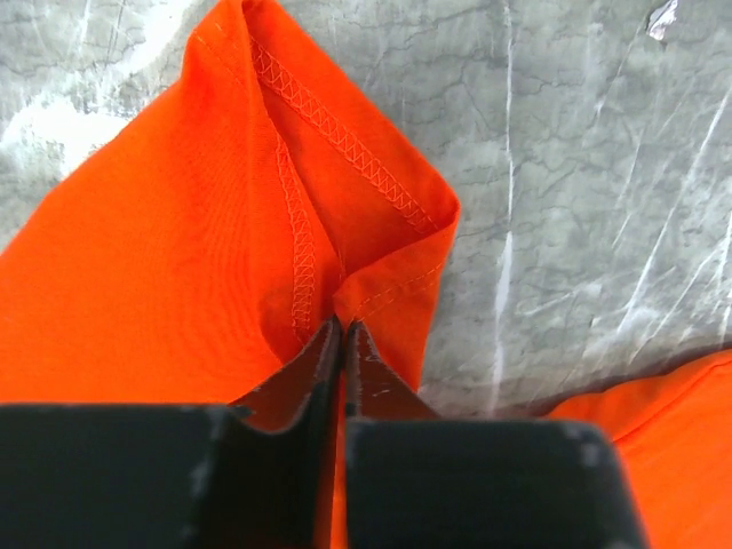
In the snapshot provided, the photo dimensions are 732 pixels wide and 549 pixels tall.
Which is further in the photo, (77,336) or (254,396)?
(77,336)

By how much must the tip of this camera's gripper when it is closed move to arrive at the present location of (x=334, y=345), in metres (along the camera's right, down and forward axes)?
(-0.002, 0.001, -0.030)

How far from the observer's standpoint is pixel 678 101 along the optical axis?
158 millimetres

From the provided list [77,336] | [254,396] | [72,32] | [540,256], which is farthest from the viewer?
[540,256]

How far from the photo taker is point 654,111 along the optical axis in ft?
0.52

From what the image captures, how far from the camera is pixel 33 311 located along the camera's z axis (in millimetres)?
134

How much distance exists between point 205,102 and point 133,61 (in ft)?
0.07

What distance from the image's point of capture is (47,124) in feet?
0.40

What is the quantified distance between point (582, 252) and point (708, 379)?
0.09 m

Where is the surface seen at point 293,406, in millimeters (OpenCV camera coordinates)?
(-13, 23, 79)

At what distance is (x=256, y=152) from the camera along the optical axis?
0.13 m

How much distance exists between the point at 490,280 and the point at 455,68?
7.3 cm

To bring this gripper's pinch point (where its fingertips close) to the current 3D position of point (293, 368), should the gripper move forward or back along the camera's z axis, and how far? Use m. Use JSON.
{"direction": "back", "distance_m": 0.049}

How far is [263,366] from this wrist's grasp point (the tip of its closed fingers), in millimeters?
32

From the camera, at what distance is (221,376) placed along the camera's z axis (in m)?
0.15

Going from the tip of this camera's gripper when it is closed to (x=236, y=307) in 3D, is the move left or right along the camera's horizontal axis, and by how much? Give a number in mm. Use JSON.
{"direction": "left", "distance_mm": 36}

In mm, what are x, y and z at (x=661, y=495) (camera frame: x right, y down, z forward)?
(142, 104, 211)

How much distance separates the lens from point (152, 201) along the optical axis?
13.2 centimetres

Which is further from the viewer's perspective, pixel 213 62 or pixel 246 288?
pixel 246 288

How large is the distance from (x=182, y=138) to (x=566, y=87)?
0.407 ft

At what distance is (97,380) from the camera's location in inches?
5.73

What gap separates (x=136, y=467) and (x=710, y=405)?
0.797ft

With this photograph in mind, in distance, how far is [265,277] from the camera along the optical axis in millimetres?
143

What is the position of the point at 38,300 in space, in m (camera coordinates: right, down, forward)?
(-0.099, 0.007, 0.134)

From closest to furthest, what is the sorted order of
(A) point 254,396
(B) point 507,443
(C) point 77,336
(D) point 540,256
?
(B) point 507,443, (A) point 254,396, (C) point 77,336, (D) point 540,256

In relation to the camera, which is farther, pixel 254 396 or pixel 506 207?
pixel 506 207

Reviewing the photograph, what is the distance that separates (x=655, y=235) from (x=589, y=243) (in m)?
0.03
